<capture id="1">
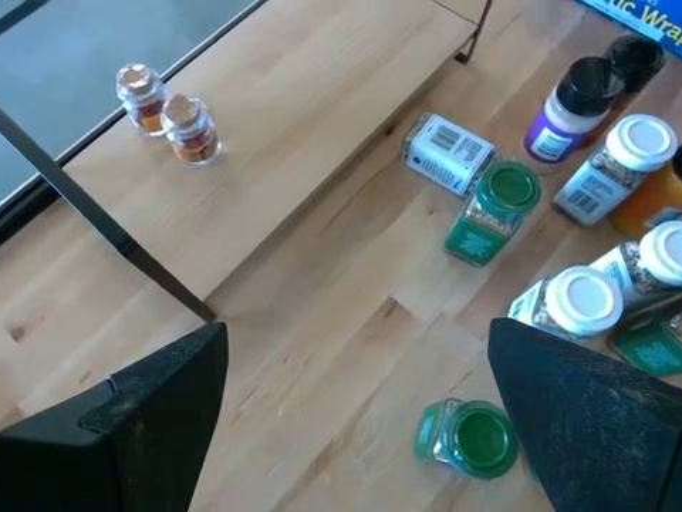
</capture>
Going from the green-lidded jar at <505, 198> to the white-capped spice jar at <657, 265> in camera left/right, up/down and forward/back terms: 9.6cm to the right, 4.8cm down and 2.2cm back.
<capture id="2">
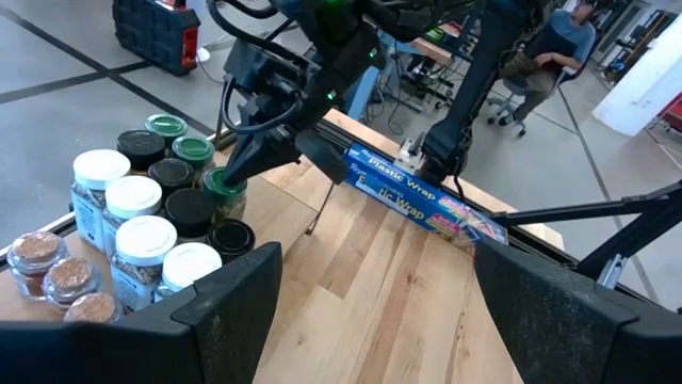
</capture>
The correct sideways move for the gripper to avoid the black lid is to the right.
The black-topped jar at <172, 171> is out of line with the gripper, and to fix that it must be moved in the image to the right.
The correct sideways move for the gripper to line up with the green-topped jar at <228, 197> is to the left.
